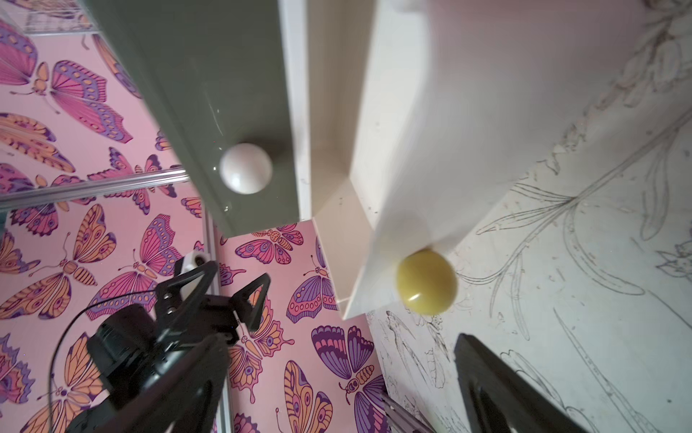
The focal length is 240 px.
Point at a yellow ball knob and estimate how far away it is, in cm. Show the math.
Location: (426, 280)
Opposite edges: (400, 299), (453, 267)
Size in the image = √((453 - 400)² + (299 - 267)²) = 62 px
Physical size ≈ 2.7 cm
Distance from the camera = focal length × physical size / size in the image = 240 × 2.7 / 62 = 10.5 cm
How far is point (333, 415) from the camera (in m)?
0.630
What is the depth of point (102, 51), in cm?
47.4
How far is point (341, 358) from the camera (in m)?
0.680
